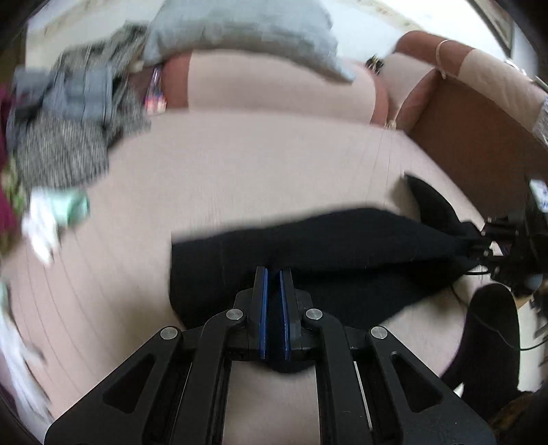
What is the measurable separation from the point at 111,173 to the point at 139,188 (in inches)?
3.39

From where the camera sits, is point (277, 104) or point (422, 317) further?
point (277, 104)

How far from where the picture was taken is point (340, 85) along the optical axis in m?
0.545

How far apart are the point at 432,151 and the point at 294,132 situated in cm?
59.5

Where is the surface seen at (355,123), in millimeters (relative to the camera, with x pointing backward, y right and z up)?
(-609, 282, 336)

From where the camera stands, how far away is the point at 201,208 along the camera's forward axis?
0.258 meters

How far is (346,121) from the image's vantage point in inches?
24.11

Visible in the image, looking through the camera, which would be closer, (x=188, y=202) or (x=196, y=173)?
(x=188, y=202)

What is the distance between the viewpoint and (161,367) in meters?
0.047

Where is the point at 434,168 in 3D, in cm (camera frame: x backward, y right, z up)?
(-52.0, 53.4, 18.2)

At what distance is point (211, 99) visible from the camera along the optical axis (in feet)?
1.686

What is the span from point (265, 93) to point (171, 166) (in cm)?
39.6

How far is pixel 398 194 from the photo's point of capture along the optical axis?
0.359m

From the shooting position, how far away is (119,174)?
0.910 feet

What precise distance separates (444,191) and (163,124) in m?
0.740

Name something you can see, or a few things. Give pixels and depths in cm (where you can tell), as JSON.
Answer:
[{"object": "sofa armrest", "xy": [473, 137]}, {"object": "black pants", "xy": [325, 246], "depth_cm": 18.9}, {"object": "pale pink bed", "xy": [240, 164], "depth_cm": 33.6}]

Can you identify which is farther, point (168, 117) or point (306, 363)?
point (168, 117)

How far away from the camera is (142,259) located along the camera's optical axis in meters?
0.193
